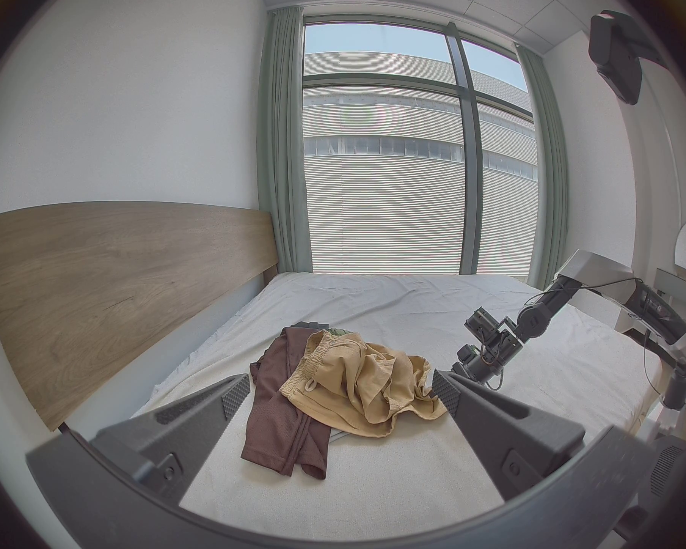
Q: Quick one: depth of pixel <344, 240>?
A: 153.4cm
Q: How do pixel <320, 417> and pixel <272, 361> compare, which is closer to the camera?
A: Pixel <320, 417>
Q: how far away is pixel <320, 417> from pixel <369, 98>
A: 196.9cm
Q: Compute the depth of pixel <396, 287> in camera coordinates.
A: 119.0cm
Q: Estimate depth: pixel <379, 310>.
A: 86.6cm
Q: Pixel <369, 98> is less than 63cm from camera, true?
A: Nope
